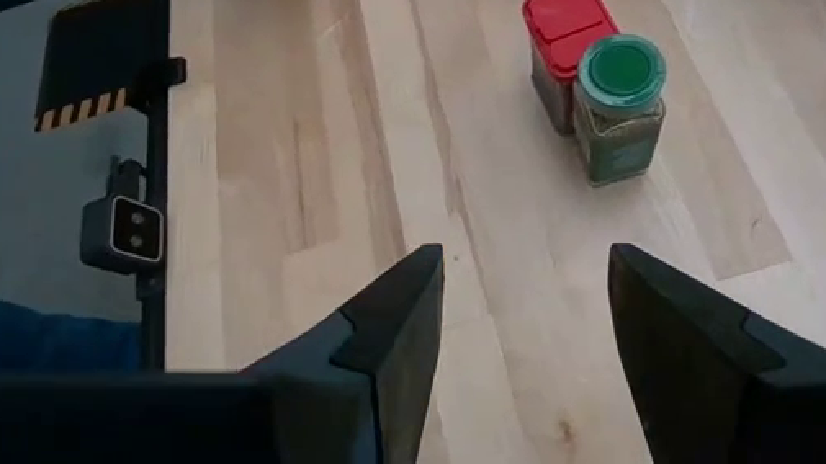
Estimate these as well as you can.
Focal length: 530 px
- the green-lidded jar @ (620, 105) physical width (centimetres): 4.8
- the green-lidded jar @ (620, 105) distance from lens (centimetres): 26.5
